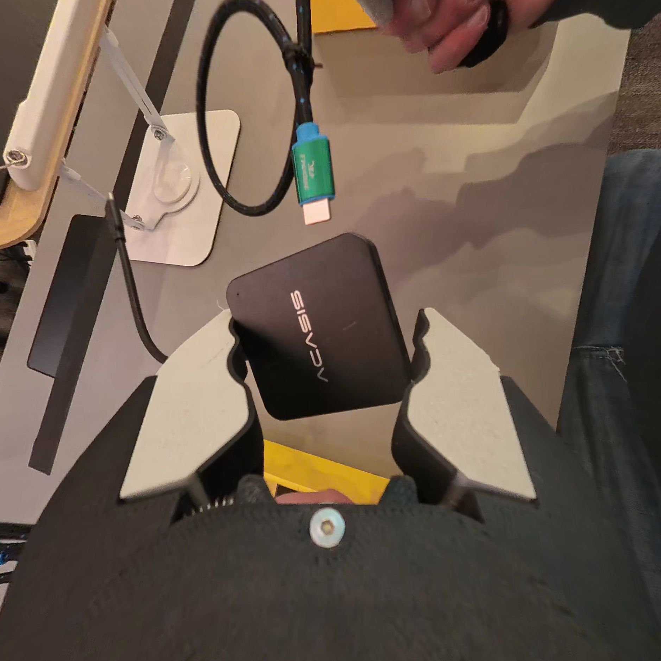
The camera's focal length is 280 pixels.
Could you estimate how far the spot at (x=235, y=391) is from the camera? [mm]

~80 millimeters

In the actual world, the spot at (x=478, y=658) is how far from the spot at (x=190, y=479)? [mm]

~55 millimeters

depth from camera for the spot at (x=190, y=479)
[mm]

~60 millimeters

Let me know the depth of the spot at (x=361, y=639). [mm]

~38 millimeters

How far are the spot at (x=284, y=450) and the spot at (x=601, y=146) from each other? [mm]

~419 millimeters

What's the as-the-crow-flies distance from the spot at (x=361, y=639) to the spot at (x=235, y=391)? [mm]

~58 millimeters

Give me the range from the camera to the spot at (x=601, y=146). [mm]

~266 millimeters

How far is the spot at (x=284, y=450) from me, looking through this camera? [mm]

~286 millimeters

